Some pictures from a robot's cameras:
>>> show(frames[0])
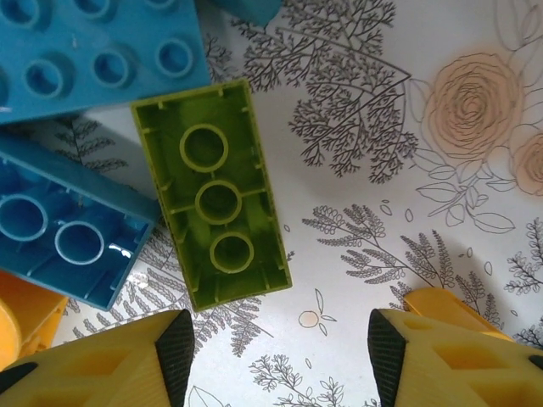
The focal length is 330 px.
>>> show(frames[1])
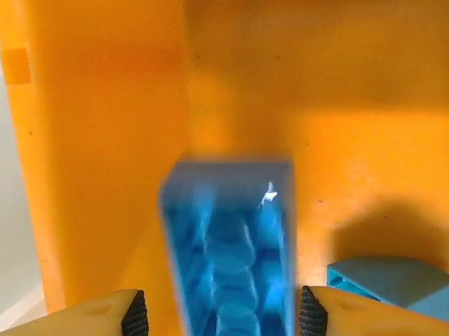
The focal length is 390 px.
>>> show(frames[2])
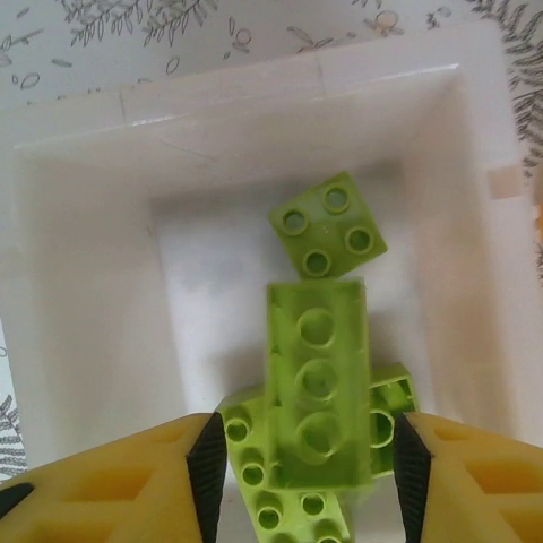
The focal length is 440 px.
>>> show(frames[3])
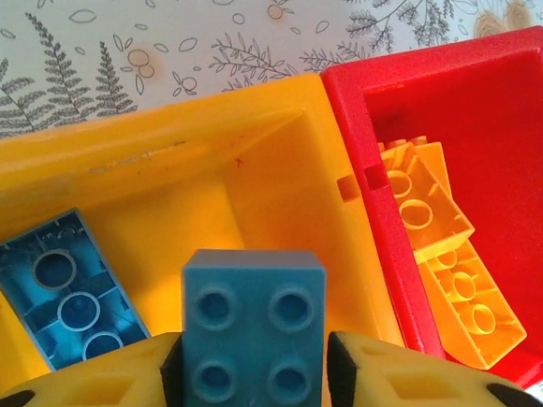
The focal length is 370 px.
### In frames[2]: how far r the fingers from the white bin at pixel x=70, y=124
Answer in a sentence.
It's 3.4 inches.

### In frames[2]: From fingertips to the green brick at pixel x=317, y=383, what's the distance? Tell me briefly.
Around 1.5 inches, I'd say.

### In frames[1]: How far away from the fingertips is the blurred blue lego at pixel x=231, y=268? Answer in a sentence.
Distance is 0.8 inches.

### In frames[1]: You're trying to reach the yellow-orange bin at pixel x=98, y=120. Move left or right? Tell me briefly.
Confirmed: left.

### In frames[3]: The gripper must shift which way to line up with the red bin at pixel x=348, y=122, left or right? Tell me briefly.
Right, I think.

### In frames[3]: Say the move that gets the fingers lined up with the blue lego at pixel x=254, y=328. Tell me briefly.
0.1 inches to the left and 0.6 inches up, roughly.

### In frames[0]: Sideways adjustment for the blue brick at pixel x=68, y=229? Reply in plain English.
2.3 inches to the left to line up with the blue brick at pixel x=68, y=229.

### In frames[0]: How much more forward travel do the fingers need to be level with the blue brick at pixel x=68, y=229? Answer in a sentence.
That'd be 0.4 inches.

